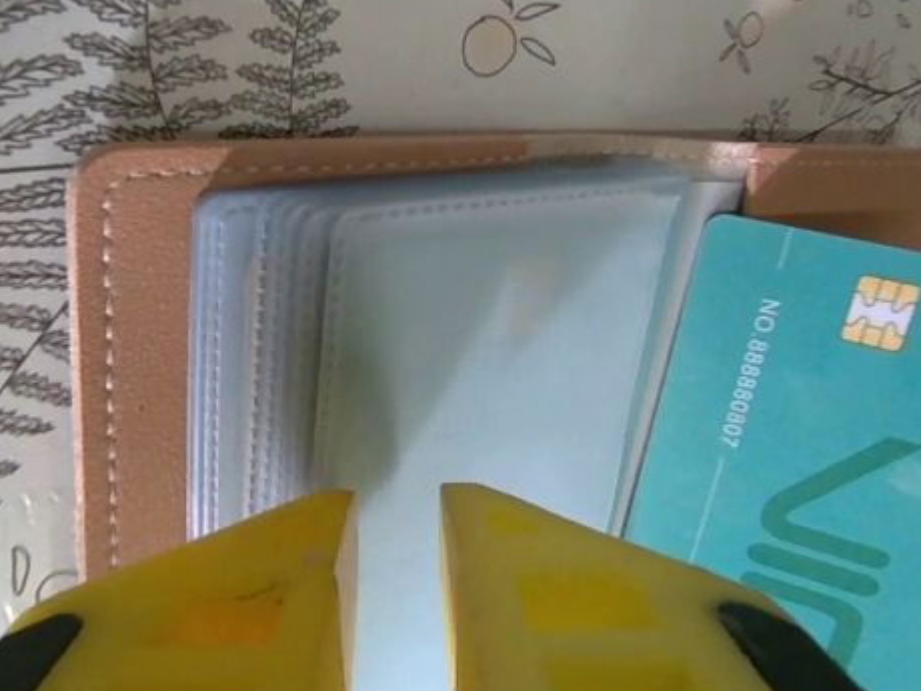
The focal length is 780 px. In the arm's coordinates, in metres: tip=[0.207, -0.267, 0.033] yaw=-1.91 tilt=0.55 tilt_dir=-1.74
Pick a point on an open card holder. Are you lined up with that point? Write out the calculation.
Open card holder: pixel (135, 361)
Spot straight below the gripper: (374, 497)
Offset right in the picture: about -0.024 m
Offset up in the picture: about 0.022 m
Picture right, in the arm's axes = (cos(yaw), sin(yaw)) = (cos(-1.91), sin(-1.91)) = (-0.333, -0.943)
Picture up, in the arm's axes = (-sin(yaw), cos(yaw)) = (0.943, -0.333)
Move = offset right * picture right + offset up * picture up = -0.024 * (-0.333, -0.943) + 0.022 * (0.943, -0.333) = (0.029, 0.015) m
Target = tip + move = (0.207, -0.267) + (0.029, 0.015) = (0.236, -0.252) m
Distance to move = sqrt(0.029^2 + 0.015^2) = 0.033 m
Lined up (within 0.02 m)? 0.033 >= 0.02, so no
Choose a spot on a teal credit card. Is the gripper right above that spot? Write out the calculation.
Teal credit card: pixel (799, 441)
Spot straight below the gripper: (374, 497)
Offset right in the picture: about 0.070 m
Offset up in the picture: about -0.010 m (measured parallel to the ground, though from here the point appears above the landing spot)
Picture right, in the arm's axes = (cos(yaw), sin(yaw)) = (cos(-1.91), sin(-1.91)) = (-0.333, -0.943)
Picture up, in the arm's axes = (-sin(yaw), cos(yaw)) = (0.943, -0.333)
Move = offset right * picture right + offset up * picture up = 0.070 * (-0.333, -0.943) + (-0.010) * (0.943, -0.333) = (-0.033, -0.063) m
Target = tip + move = (0.207, -0.267) + (-0.033, -0.063) = (0.174, -0.330) m
Distance to move = sqrt((-0.033)^2 + (-0.063)^2) = 0.071 m
Lined up (within 0.02 m)? 0.071 >= 0.02, so no
